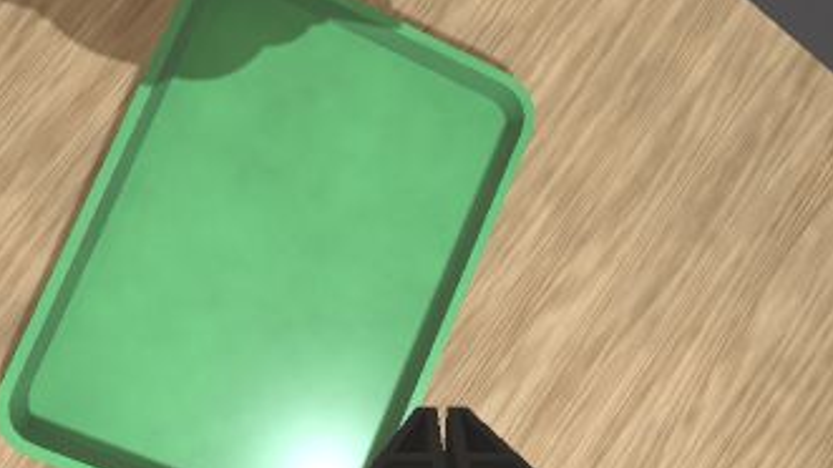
[request] how far left or right do the fingers have to go to be in line with the tray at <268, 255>
[reply] Left by 8.2 centimeters.
[request] how far left or right do the fingers have to go to be in line with the surface at <114, 371>
[reply] Left by 17.4 centimeters.
[request] how far left or right do the fingers have to go to be in line with the surface at <240, 421>
[reply] Left by 10.0 centimeters.
[request] How far away from the viewer does the tray sit?
[reply] 46.7 centimeters.
[request] How far from the camera would you say the surface at <114, 371> is?
[reply] 45.0 centimeters.
